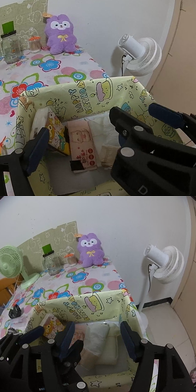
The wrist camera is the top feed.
the cartoon-bear tissue pack @ x=56, y=132 depth estimate - 14.0 cm
the small cotton-swab pot @ x=35, y=44 depth estimate - 40.4 cm
the purple plush bunny @ x=61, y=35 depth estimate - 40.0 cm
the yellow cartoon-print box @ x=96, y=89 depth estimate - 17.5 cm
the surface at x=81, y=72 depth estimate - 35.1 cm
the surface at x=167, y=136 depth estimate - 13.4 cm
